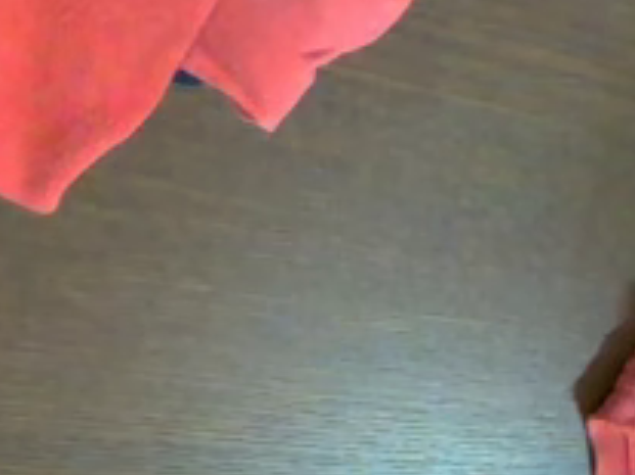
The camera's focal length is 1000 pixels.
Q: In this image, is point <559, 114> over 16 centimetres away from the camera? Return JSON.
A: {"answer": true}
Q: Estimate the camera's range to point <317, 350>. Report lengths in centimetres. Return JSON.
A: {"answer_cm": 33.3}
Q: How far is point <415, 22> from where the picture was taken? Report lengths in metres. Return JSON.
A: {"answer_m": 0.316}
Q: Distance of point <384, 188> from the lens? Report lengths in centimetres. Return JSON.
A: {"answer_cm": 32.6}
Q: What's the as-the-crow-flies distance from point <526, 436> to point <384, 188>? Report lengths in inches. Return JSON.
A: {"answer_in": 4.3}
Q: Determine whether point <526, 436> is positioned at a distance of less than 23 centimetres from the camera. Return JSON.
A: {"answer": false}
